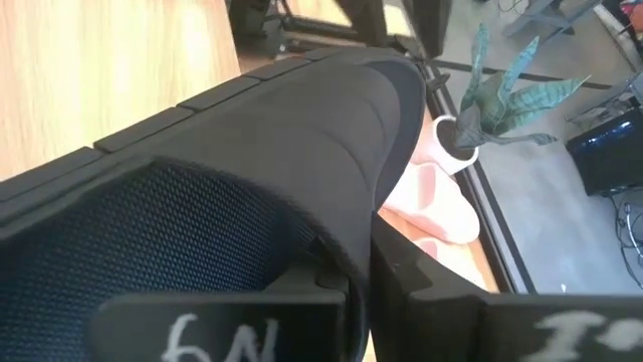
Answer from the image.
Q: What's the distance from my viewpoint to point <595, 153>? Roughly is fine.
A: Roughly 258 cm.
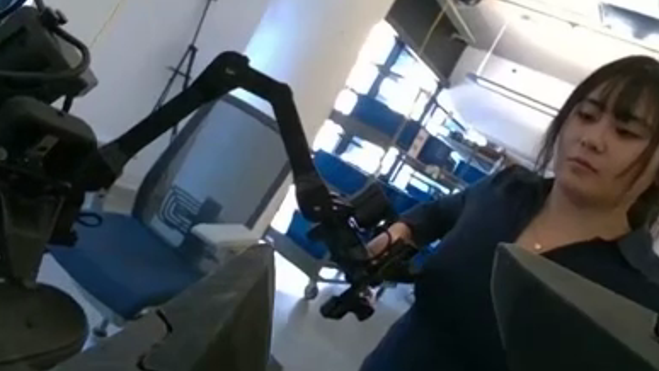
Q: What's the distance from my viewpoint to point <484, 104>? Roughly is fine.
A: Roughly 484 cm.
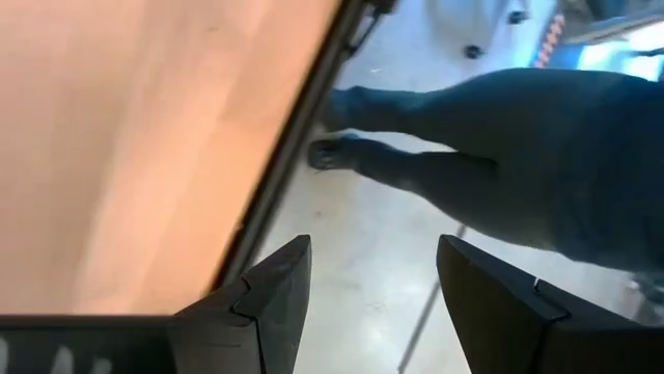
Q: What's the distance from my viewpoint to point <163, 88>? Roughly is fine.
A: Roughly 22 cm.
